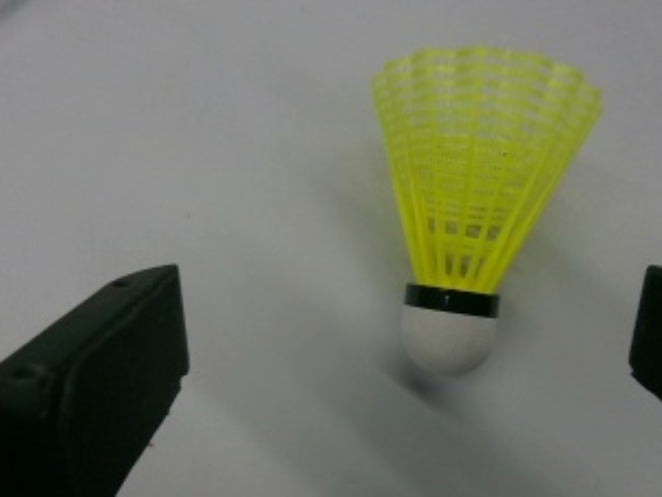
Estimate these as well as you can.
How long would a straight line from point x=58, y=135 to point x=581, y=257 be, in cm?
18.6 centimetres.
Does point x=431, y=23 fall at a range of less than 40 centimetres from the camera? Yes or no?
Yes.
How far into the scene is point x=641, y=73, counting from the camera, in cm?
17.6 centimetres.
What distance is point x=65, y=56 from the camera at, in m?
0.190 metres.
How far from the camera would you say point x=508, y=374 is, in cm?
14.1 centimetres.
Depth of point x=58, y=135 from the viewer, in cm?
17.8 centimetres.
